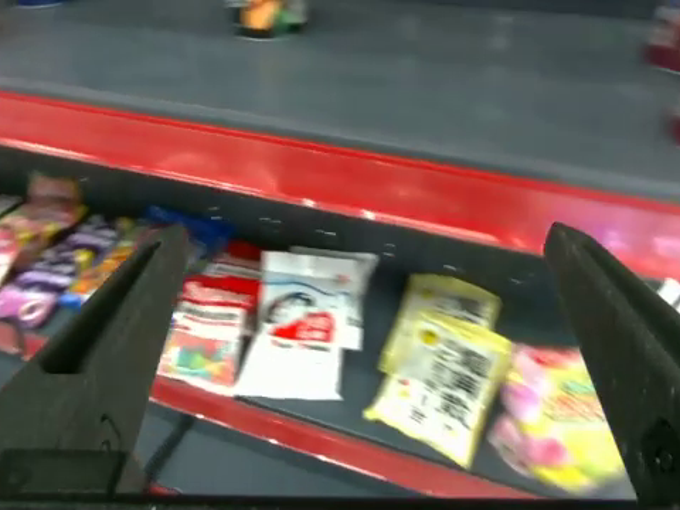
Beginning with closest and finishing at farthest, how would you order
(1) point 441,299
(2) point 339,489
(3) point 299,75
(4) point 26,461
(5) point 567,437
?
(4) point 26,461 → (3) point 299,75 → (5) point 567,437 → (1) point 441,299 → (2) point 339,489

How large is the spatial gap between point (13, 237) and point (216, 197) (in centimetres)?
35.6

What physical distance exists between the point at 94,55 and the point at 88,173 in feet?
1.763

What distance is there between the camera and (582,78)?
1.148ft

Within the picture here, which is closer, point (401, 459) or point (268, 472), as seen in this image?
point (401, 459)

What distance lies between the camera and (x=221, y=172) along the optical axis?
301 millimetres

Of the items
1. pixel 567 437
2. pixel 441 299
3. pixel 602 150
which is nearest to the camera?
pixel 602 150

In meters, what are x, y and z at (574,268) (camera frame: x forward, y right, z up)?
(0.112, 0.056, -0.003)

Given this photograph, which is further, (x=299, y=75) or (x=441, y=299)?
(x=441, y=299)

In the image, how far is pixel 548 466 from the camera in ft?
1.686

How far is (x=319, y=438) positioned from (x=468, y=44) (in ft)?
1.557

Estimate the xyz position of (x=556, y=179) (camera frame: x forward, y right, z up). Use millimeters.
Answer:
(250, 115, 40)

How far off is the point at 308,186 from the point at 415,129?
0.075m

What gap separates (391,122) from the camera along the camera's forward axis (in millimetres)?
294

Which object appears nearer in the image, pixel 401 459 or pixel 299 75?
pixel 299 75

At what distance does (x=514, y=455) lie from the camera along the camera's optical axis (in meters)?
0.537

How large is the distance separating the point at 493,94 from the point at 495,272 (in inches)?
17.05

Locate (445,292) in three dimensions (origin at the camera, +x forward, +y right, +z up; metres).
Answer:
(0.725, 0.163, -0.058)

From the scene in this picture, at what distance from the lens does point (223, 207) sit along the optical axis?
80.5 centimetres

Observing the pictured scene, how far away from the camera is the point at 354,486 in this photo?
90.9 cm

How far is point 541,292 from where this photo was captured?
0.717m

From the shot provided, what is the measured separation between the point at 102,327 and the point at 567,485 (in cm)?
58.3

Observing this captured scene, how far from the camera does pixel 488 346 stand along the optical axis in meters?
0.649
